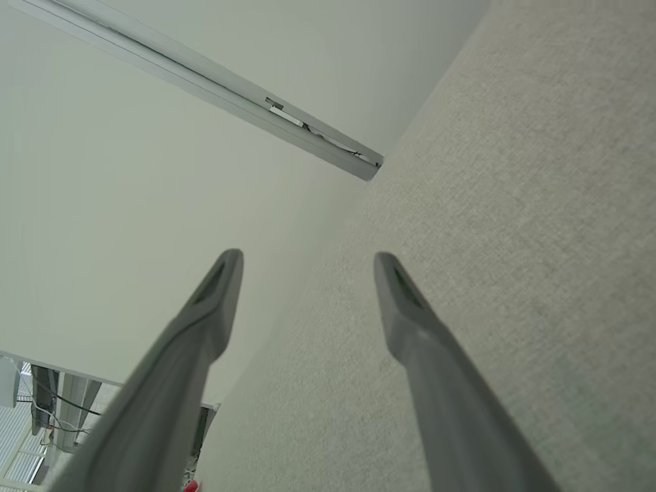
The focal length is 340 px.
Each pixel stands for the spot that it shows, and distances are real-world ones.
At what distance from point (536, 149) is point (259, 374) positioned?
43.8 centimetres

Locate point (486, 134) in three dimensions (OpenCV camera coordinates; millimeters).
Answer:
(110, -78, 235)

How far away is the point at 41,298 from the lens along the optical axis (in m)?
0.835

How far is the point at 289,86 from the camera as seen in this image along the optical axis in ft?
1.980

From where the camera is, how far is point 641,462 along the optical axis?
0.357 ft

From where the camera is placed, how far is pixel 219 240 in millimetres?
773

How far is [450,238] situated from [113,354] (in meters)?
1.101

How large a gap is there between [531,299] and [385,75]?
1.807 feet

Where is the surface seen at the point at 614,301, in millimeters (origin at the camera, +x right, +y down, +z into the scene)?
(111, 21, 132)

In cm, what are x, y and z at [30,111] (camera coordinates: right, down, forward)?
(-56.5, -25.5, 59.0)

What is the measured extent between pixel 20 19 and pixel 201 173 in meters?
0.383

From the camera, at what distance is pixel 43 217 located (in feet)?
2.332

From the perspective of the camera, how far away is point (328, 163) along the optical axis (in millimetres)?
689

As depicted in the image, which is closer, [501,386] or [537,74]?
[501,386]

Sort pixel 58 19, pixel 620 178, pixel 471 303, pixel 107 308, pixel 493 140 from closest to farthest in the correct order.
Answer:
pixel 620 178
pixel 471 303
pixel 493 140
pixel 58 19
pixel 107 308

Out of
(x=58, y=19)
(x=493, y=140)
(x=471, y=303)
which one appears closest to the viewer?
(x=471, y=303)

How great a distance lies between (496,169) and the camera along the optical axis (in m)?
0.213

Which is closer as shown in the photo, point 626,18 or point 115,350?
point 626,18

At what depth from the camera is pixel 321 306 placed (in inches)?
14.50

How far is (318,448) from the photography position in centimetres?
26.7

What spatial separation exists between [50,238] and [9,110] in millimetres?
288

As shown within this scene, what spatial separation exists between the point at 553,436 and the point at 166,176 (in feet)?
2.388

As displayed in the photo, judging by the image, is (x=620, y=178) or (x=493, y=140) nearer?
(x=620, y=178)
